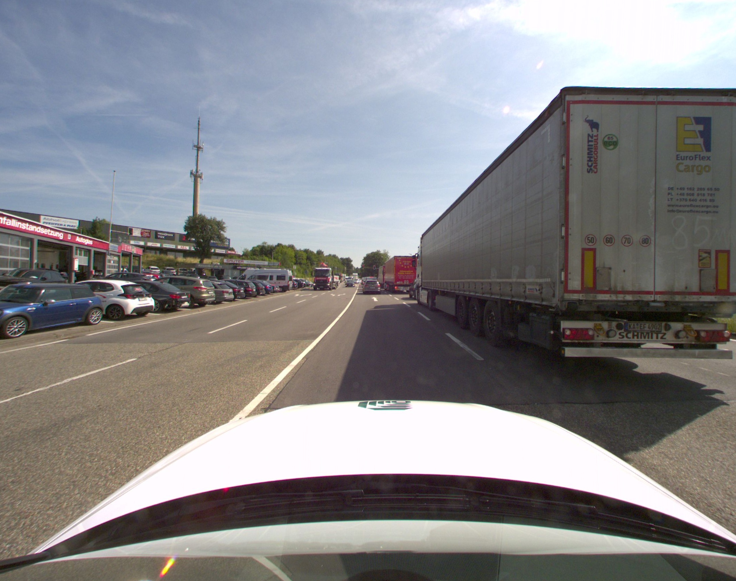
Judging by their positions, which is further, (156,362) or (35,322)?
(35,322)

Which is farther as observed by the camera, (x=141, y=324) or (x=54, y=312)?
(x=141, y=324)

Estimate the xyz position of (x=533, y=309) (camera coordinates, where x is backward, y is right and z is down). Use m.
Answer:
(-6.19, 3.25, 0.36)

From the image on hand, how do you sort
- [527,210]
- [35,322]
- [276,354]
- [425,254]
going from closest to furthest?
[527,210] → [276,354] → [35,322] → [425,254]

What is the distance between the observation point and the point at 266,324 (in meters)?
11.6

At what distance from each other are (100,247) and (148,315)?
25.0m

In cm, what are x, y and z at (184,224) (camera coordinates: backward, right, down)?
(-7916, -4401, -1587)

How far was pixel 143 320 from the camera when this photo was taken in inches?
508

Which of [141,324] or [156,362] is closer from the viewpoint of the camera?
[156,362]

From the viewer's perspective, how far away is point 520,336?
232 inches

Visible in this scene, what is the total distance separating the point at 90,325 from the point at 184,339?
213 inches

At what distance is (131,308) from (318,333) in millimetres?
8842

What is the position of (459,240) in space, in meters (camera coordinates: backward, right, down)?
(-9.68, 2.82, -1.51)

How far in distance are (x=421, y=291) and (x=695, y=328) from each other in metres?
13.9

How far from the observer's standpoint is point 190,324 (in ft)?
39.9

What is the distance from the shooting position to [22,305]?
975 centimetres

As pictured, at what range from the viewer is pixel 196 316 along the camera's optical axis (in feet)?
47.7

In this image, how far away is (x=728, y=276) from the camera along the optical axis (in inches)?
161

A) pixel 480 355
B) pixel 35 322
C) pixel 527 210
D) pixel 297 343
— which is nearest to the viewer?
pixel 527 210

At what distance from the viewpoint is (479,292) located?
788 centimetres

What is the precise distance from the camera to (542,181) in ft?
15.4

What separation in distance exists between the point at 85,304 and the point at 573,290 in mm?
14481

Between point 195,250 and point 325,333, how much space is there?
83.0m
